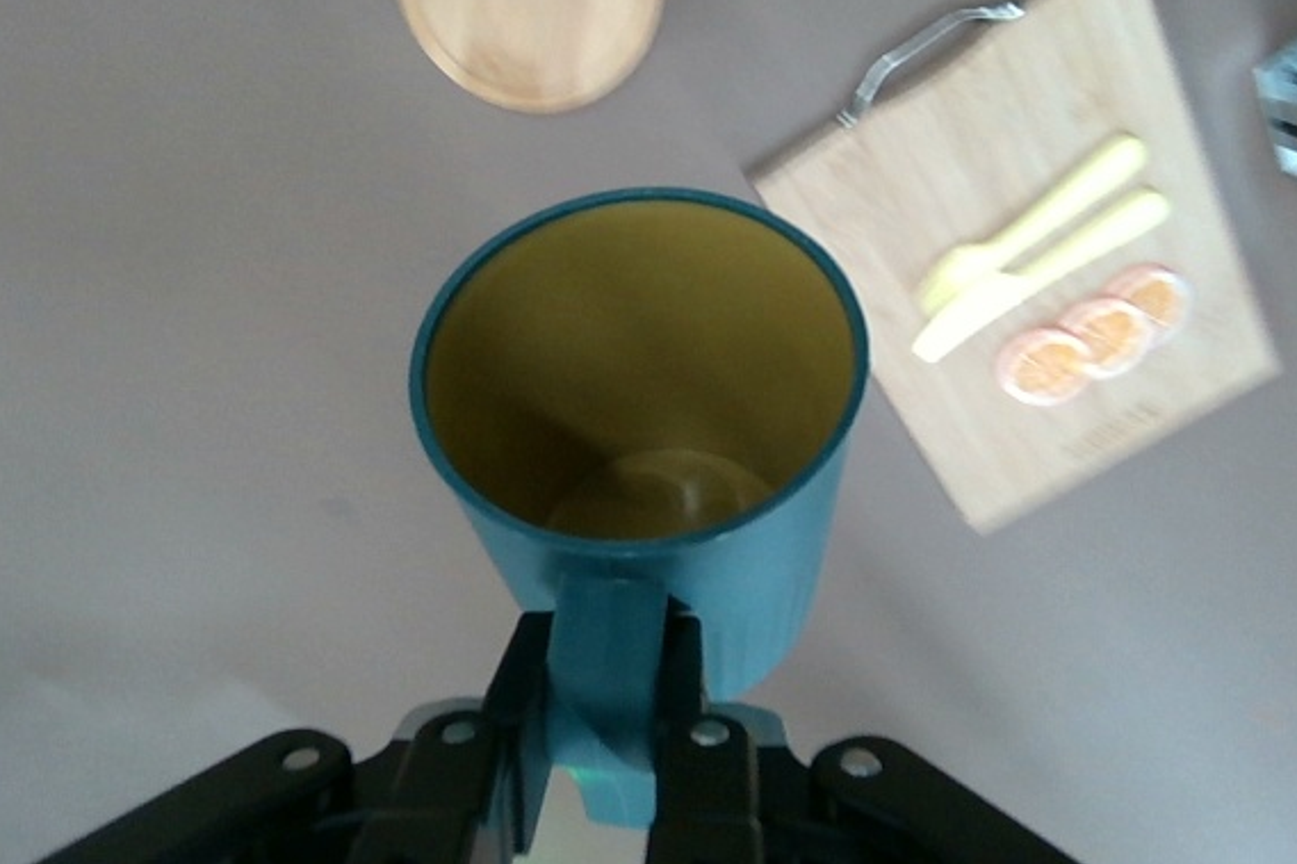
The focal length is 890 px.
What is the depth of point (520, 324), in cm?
19.4
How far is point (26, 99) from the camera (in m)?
0.47
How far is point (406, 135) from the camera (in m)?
0.50
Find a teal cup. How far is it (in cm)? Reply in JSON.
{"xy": [641, 365], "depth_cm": 21.6}
